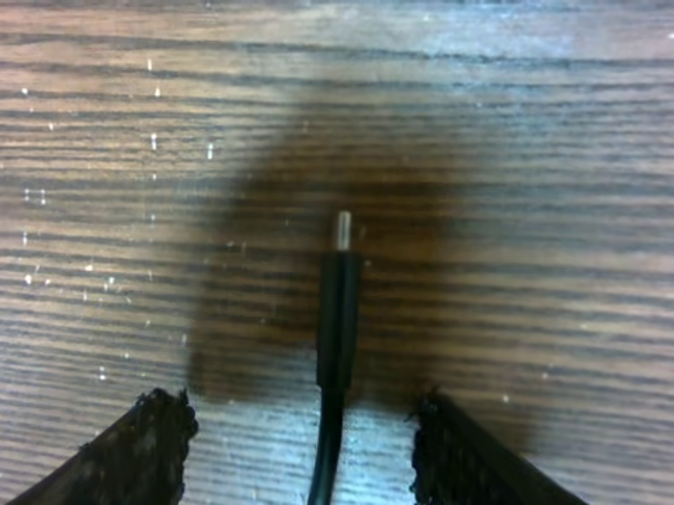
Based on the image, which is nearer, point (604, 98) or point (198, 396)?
point (604, 98)

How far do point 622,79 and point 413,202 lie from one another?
4.3 cm

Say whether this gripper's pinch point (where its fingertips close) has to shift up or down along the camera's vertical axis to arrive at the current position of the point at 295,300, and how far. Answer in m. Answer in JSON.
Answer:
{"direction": "up", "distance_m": 0.024}

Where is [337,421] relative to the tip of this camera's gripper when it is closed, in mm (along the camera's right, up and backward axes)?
(6, -4, -8)

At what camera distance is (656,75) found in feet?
0.28

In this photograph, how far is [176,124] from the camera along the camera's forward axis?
9.6 centimetres

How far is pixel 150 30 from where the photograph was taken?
92 millimetres

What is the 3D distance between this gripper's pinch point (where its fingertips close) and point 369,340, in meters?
0.02

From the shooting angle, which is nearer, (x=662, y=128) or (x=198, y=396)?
(x=662, y=128)

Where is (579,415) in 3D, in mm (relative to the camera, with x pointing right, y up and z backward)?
(51, -34, -99)

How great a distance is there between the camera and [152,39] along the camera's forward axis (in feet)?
0.30

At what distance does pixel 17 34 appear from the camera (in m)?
0.10

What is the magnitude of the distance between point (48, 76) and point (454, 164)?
90 millimetres

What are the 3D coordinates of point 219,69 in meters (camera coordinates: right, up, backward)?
(-0.024, 0.038, -0.092)

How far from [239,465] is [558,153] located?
0.10 metres

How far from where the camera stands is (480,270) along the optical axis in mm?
95

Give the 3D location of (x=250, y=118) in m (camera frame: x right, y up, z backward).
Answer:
(-0.018, 0.028, -0.094)

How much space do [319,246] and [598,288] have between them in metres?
0.06

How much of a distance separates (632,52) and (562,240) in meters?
0.04

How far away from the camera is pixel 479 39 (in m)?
0.09

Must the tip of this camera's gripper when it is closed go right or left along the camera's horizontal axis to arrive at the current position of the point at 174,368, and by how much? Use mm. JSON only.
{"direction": "left", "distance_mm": 33}

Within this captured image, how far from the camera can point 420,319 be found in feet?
0.32

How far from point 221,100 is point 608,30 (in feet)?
0.24

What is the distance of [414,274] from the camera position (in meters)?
0.10
